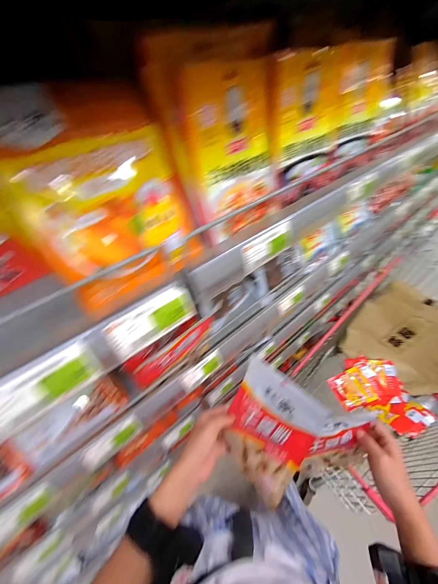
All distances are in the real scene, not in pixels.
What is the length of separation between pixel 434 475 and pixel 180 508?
63.3 cm

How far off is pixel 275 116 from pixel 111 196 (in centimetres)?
19.8

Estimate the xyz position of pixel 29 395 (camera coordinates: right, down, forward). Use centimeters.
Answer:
(-15.2, 8.3, 19.5)

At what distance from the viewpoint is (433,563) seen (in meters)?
0.294

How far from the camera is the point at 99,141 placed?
0.644 feet

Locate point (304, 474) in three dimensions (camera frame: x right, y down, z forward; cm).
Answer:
(36.7, 79.0, 105.0)

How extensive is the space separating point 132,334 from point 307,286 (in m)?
0.449

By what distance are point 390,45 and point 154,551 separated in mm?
698

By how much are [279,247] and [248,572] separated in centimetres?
42.0

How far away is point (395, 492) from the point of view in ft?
1.101

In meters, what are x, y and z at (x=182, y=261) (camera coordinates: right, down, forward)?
(-0.038, -0.031, 0.252)

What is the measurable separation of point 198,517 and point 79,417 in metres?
0.293

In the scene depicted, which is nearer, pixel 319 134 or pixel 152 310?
pixel 152 310

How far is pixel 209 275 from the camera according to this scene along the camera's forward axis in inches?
10.61

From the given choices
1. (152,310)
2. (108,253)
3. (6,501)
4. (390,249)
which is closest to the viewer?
(108,253)

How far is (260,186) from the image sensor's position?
0.286 metres

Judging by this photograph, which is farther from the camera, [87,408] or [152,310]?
[87,408]

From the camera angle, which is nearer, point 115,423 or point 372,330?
point 115,423

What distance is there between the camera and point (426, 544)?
11.98 inches

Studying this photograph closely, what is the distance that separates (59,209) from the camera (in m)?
0.188

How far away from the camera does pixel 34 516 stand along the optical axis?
340mm

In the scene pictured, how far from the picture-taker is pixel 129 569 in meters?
0.277

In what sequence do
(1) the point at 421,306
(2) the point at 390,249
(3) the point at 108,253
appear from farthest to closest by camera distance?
(2) the point at 390,249, (1) the point at 421,306, (3) the point at 108,253
